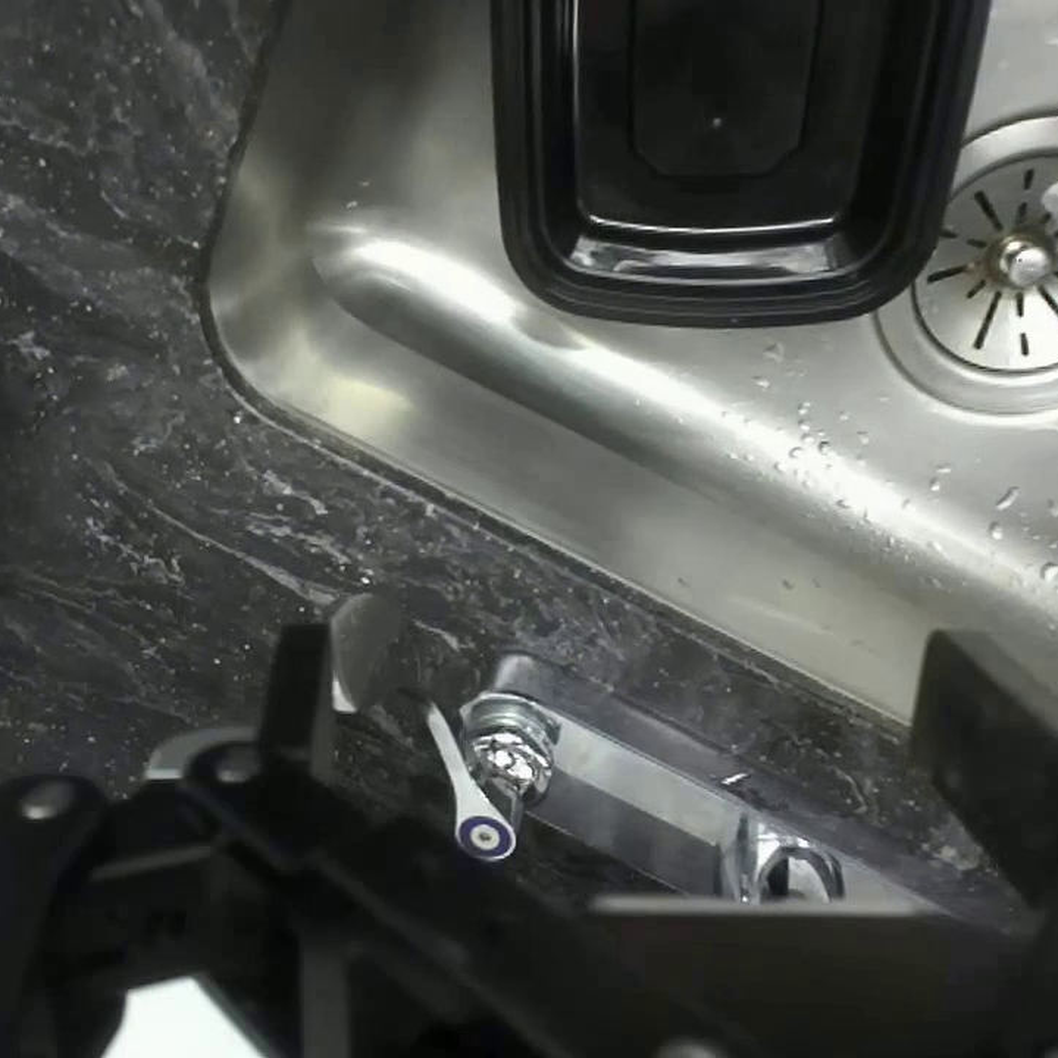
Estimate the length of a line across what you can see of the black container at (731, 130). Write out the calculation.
Real size: about 15.0 cm
Edges: (498, 163), (954, 163)
Size in pixels = 954 - 498 = 456 px
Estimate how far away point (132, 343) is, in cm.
34.5
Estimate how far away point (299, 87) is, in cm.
33.8
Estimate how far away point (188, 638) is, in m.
0.397
